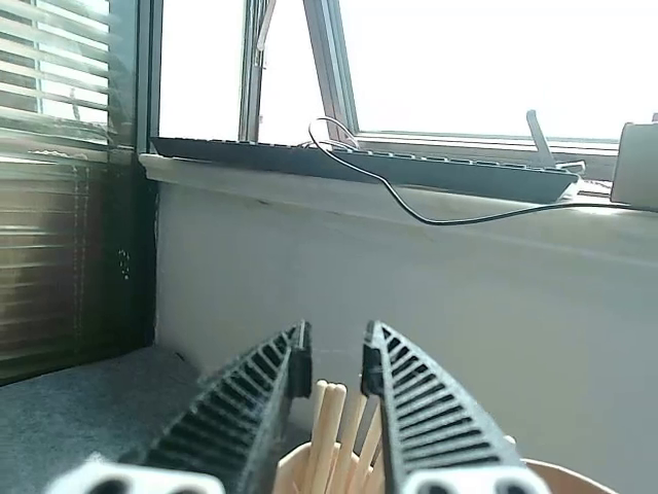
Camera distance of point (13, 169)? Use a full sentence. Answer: The camera's distance to point (13, 169) comes out to 21.0 inches.
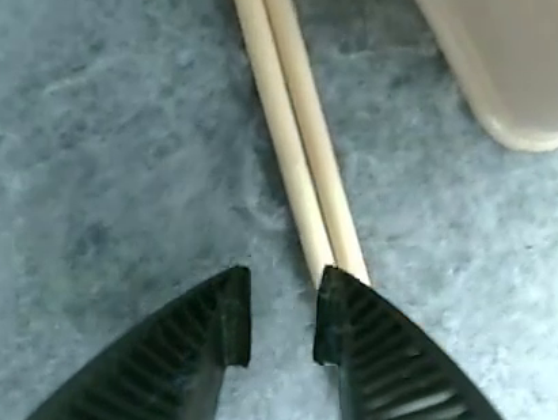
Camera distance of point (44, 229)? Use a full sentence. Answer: The camera's distance to point (44, 229) comes out to 5.0 inches.
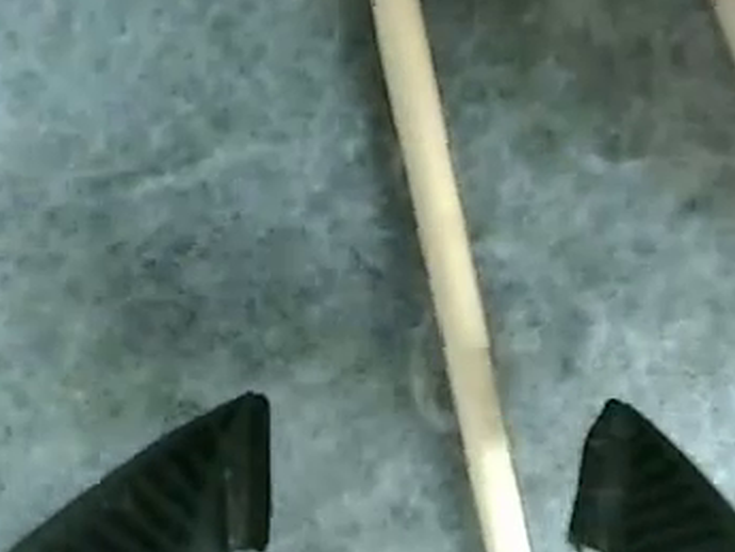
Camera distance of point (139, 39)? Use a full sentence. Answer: The camera's distance to point (139, 39) comes out to 4.7 inches.
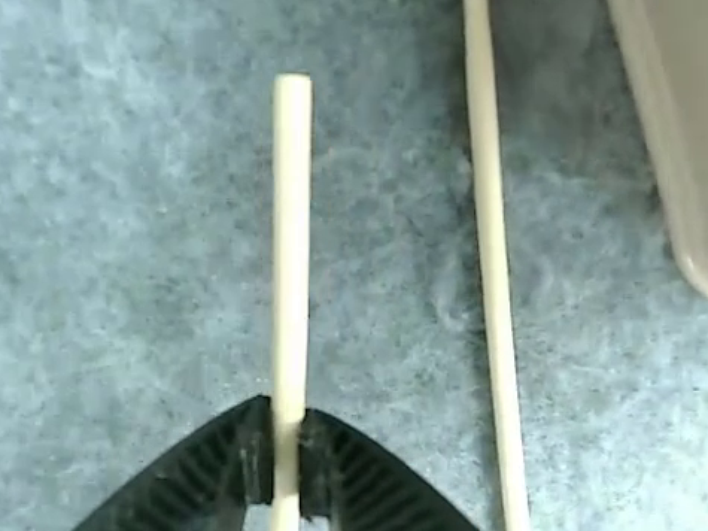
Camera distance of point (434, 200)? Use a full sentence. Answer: The camera's distance to point (434, 200) comes out to 6.0 inches.
